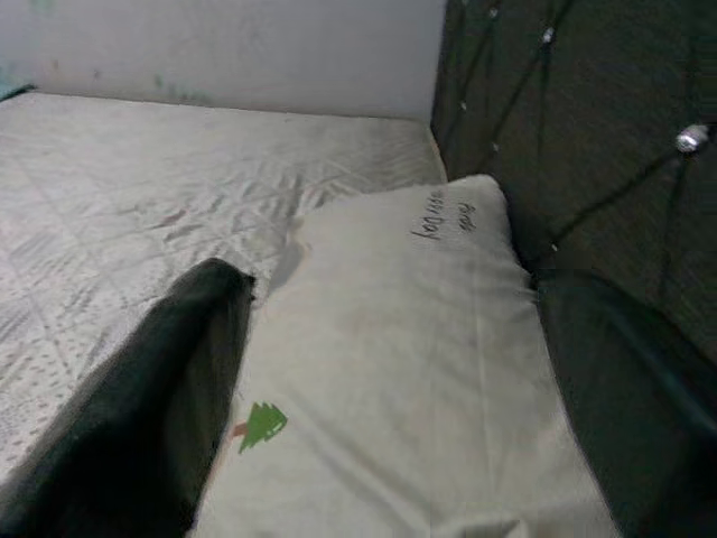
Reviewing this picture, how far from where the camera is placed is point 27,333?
1.854ft

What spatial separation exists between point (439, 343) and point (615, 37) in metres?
0.29

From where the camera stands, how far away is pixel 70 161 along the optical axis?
0.99 meters

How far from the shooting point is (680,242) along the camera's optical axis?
0.29 m

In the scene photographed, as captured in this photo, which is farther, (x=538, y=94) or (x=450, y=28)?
(x=450, y=28)

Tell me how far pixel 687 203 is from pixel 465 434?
0.20 m

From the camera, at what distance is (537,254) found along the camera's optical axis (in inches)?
19.77

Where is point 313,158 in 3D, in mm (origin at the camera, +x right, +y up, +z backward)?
(-104, 246, -1064)

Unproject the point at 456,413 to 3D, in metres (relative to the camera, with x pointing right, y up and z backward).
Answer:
(0.064, -0.097, -0.302)

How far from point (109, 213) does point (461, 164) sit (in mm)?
649

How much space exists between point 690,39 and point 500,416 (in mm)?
272

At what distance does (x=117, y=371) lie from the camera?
62 millimetres

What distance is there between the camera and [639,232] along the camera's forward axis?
0.33 metres

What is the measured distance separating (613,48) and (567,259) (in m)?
0.18

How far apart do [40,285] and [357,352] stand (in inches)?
20.86

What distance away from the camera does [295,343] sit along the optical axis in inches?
15.26

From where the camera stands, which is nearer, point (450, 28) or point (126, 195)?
point (126, 195)

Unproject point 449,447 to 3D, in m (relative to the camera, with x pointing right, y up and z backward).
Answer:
(0.056, -0.112, -0.282)

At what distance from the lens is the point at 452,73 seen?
1025 millimetres

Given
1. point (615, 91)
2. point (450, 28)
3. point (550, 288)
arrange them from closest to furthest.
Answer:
1. point (550, 288)
2. point (615, 91)
3. point (450, 28)

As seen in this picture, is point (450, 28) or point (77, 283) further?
point (450, 28)

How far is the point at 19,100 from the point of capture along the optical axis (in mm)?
1306

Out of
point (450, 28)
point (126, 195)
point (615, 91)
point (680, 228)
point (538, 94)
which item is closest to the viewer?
point (680, 228)
